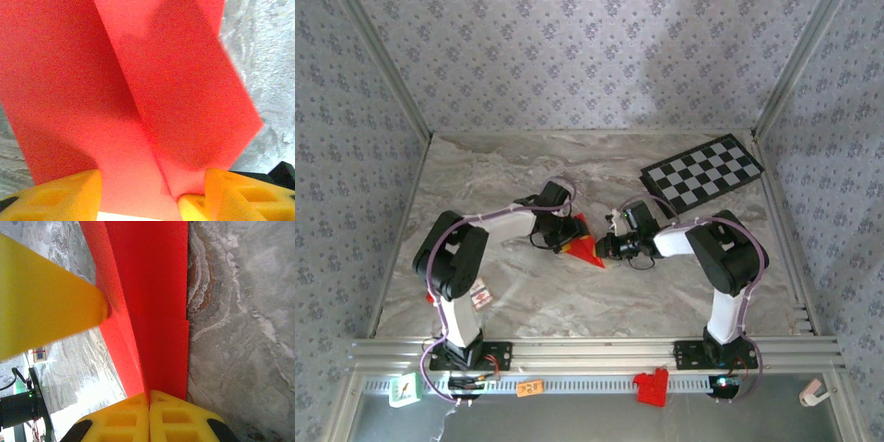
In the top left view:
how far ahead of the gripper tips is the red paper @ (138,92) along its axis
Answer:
The red paper @ (138,92) is 1.0cm ahead.
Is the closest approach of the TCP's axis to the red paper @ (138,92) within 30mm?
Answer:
no
